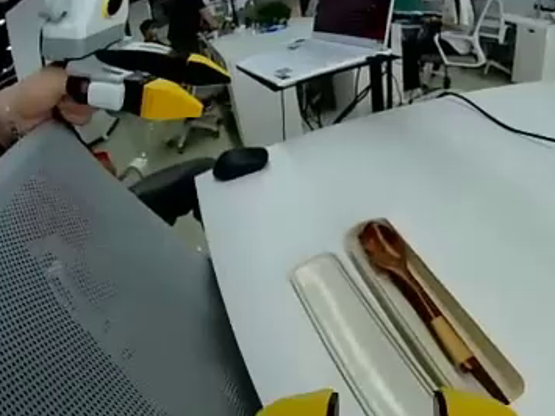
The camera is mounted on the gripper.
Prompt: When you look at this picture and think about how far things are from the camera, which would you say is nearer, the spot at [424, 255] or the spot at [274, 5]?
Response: spot at [424, 255]

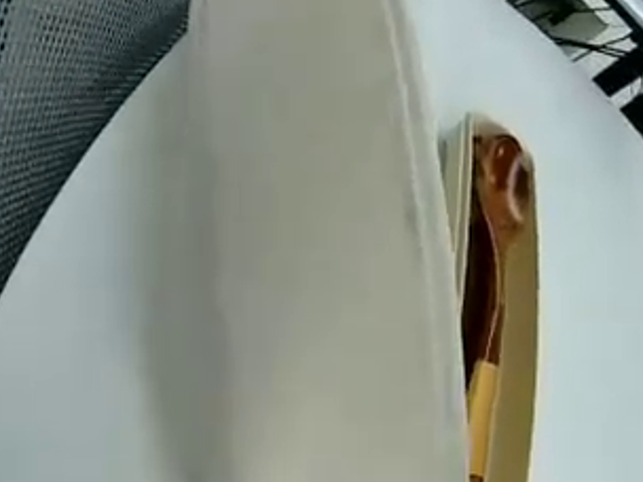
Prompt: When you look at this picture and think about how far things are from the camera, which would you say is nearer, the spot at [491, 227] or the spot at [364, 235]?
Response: spot at [364, 235]

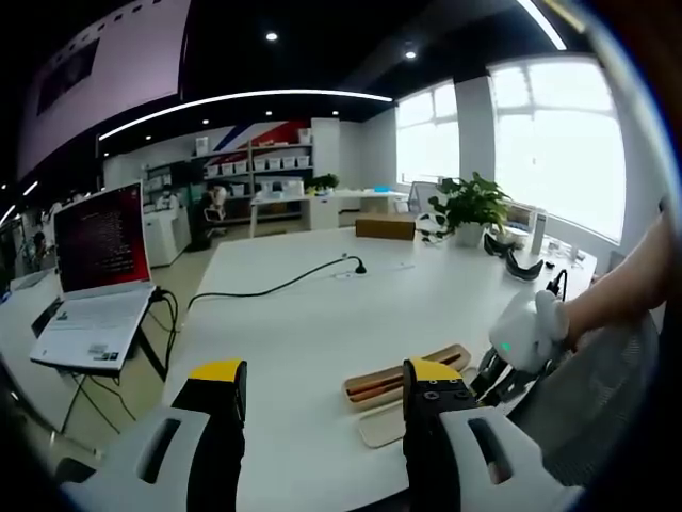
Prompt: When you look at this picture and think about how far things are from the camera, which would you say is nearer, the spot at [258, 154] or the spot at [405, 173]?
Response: spot at [405, 173]

